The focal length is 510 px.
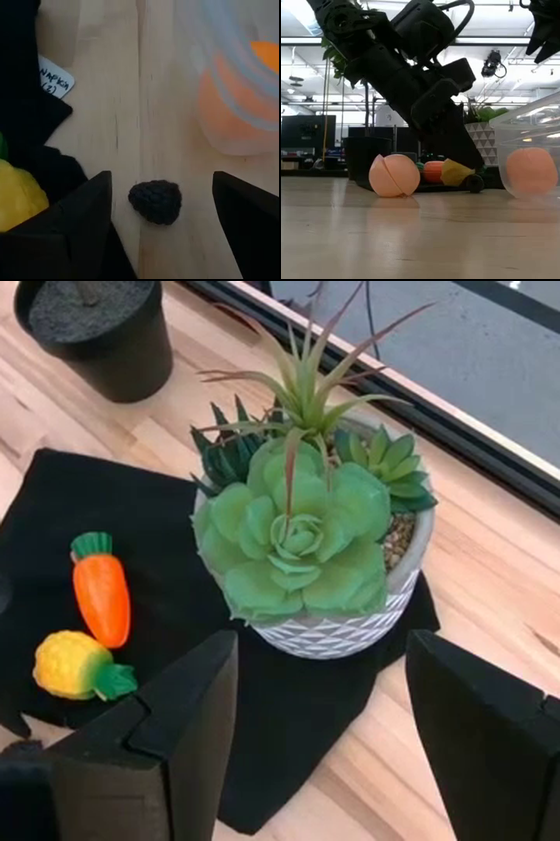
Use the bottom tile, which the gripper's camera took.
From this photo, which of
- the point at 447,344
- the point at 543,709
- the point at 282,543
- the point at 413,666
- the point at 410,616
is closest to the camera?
the point at 543,709

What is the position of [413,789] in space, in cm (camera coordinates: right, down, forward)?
(9.0, 15.4, 33.8)

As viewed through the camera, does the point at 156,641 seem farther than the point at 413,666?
Yes

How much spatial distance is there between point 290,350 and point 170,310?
151 mm

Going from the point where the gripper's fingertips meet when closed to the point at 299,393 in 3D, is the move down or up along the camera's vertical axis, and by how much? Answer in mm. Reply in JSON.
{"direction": "up", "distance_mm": 105}

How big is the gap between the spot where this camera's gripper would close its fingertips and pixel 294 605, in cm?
13.5

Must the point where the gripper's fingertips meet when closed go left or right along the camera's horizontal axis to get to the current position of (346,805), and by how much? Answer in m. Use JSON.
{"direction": "right", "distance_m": 0.034}

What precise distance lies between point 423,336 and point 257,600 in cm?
157.9

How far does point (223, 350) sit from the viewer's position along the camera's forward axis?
0.506 meters

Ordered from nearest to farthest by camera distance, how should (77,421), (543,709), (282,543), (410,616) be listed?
1. (543,709)
2. (282,543)
3. (410,616)
4. (77,421)

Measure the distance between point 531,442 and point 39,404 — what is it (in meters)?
1.288

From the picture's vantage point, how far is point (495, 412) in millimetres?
1431

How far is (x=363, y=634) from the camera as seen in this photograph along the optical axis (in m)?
0.315

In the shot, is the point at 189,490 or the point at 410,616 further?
the point at 189,490

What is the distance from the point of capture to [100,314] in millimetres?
422

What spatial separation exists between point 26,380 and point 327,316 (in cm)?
136.9

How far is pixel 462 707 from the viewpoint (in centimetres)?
8.1

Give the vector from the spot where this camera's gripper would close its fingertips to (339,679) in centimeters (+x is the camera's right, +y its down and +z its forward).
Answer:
(3.2, 6.6, 25.3)

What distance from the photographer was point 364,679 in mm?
360

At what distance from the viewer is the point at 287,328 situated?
0.490 metres

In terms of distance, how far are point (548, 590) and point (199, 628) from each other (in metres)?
0.266

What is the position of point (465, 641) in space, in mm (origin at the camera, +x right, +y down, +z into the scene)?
(138, 59, 372)

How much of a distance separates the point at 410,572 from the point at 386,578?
1.06 inches

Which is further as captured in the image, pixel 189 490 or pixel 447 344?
pixel 447 344

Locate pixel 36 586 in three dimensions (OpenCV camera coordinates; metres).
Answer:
(-0.203, 0.022, 0.422)

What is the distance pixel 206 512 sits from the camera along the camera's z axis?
0.849 ft

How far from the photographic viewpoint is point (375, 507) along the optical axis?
0.242 metres
